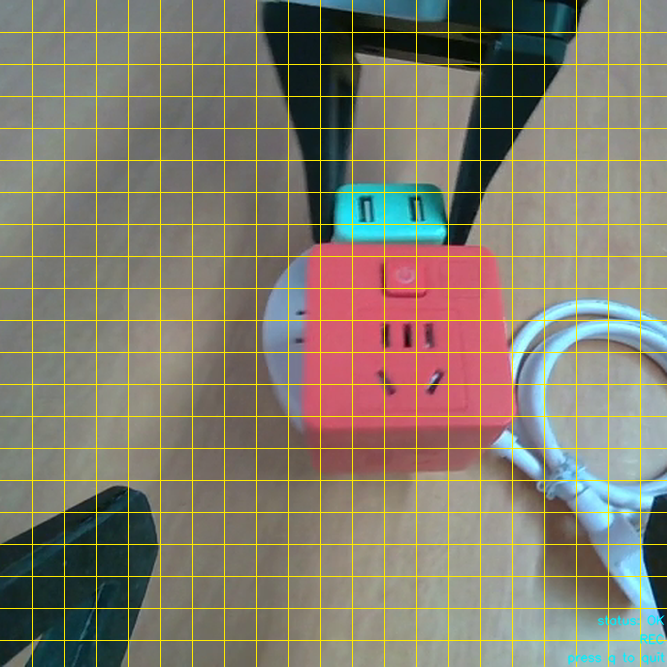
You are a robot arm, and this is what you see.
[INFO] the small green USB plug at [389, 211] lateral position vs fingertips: Left by 5 mm
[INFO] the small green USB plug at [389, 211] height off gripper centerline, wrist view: Up by 25 mm
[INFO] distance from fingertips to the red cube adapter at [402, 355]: 64 mm
